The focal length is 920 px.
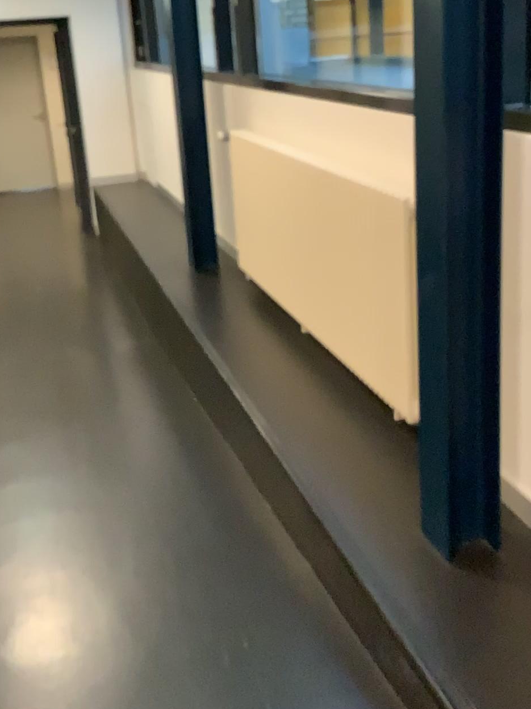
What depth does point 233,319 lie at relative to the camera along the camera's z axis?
14.4 ft

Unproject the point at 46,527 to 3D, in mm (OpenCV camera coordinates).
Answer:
(-772, 607, 3285)

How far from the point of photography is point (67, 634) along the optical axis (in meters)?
2.63

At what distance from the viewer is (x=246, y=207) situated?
464cm

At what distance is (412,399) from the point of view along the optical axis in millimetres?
2697

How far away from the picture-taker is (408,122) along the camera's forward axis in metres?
2.78

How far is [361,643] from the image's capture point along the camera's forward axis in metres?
2.43

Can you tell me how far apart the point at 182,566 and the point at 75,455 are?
1.17m

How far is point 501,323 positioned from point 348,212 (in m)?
0.92

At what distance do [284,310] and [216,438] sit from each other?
733 millimetres

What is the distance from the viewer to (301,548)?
295 centimetres

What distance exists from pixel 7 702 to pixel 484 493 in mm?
1329

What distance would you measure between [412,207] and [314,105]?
5.37ft

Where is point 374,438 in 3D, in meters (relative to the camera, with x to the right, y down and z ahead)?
(0.37, 0.28, 3.12)

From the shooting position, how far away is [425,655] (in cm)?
210

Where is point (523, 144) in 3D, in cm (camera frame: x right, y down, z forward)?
(64, -52, 225)

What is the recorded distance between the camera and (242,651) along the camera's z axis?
2.47 m
